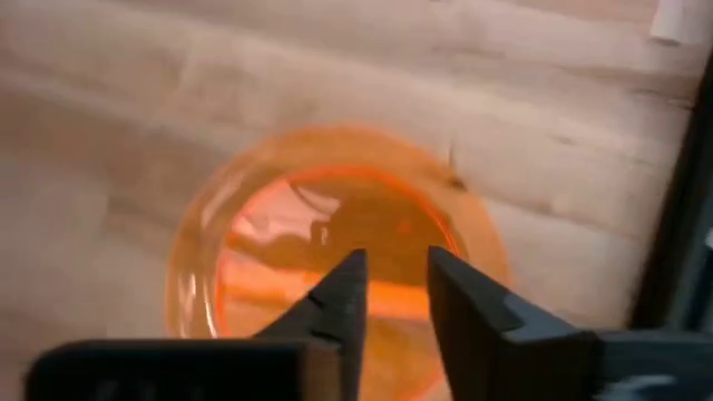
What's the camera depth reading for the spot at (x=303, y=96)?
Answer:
The depth of the spot at (x=303, y=96) is 17.9 centimeters.
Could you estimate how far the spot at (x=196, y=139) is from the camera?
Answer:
The distance from the camera to the spot at (x=196, y=139) comes out to 18.5 centimeters.
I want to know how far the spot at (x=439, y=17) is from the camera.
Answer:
The spot at (x=439, y=17) lies at roughly 17.4 centimeters from the camera.
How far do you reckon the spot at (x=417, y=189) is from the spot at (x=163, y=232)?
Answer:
Going straight from the spot at (x=417, y=189) to the spot at (x=163, y=232) covers 13.2 centimeters.
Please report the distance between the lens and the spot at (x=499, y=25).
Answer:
The spot at (x=499, y=25) lies at roughly 17.1 centimeters from the camera.
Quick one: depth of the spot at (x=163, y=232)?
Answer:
The scene depth at the spot at (x=163, y=232) is 18.6 centimeters.
